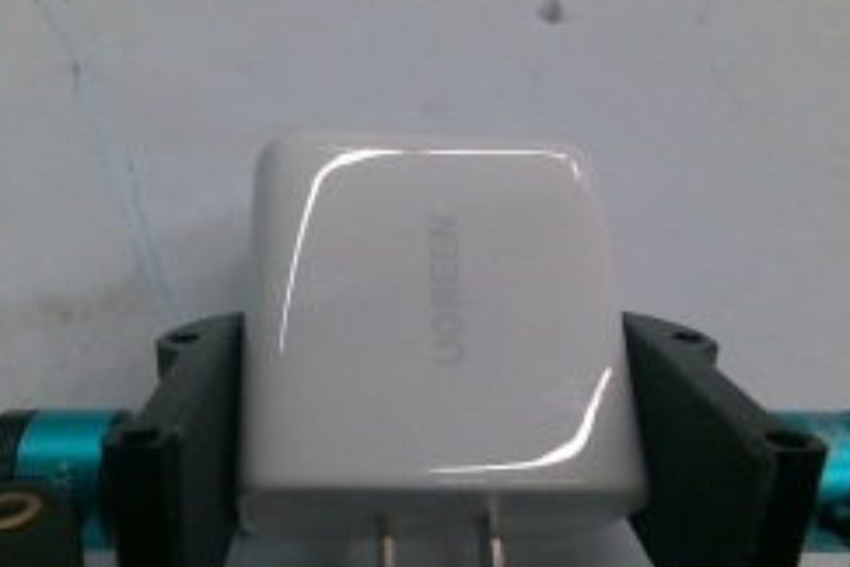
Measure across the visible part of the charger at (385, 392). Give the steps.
Actual size ≈ 4.3 cm
Edges: (242, 388), (630, 401)
Apparent size = √((630 - 242)² + (401 - 388)²) = 388 px
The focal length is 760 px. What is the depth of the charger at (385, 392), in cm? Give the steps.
Depth = focal length × actual size / apparent size = 760 × 4.3 / 388 = 8.4 cm
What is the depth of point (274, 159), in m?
0.094
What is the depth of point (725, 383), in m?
0.078
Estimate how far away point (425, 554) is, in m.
0.100
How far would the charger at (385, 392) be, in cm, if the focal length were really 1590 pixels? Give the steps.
Depth = focal length × actual size / apparent size = 1590 × 4.3 / 388 = 17.6 cm
